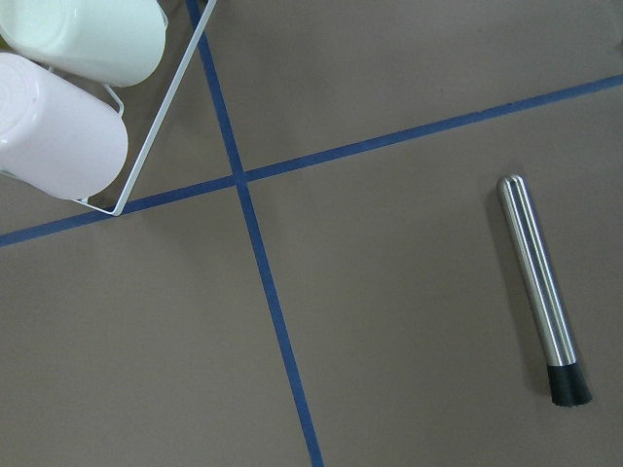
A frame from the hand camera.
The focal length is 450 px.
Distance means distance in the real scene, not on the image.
1. Between point <139, 377> and point <66, 383>, how far is it?
2.4 in.
2. Is point <195, 161> less than 30 in from the camera? (Y/N)
Y.
3. depth from camera for point <122, 288>
15.6 in.
4. What distance separates point <195, 161> from point <564, 301>?
14.3 in.
5. I'd like the distance from the camera to point <170, 252>.
15.8 in.
6. Please report the distance between the lens and point <82, 306>.
15.4 in.
7. Depth of point <564, 301> from the viewer?
16.6 in.
